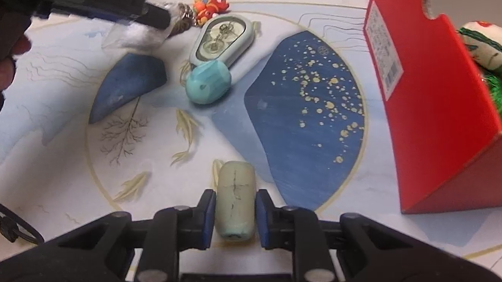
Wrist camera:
The box near (457, 159) is the target. Which way does the teal stone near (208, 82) have to move in the image to reach it, right or left?
(a) left
(b) right
Answer:
b
In terms of width, is the teal stone smaller than 2 centimeters?
(a) Yes
(b) No
Answer:
b
To reach where the teal stone sits, must the box near (457, 159) move closer to the camera or farther from the camera?
(a) farther
(b) closer
Answer:
a
Up or down in the image: which way must the box near (457, 159) move to reach the teal stone?
(a) down
(b) up
Answer:
b
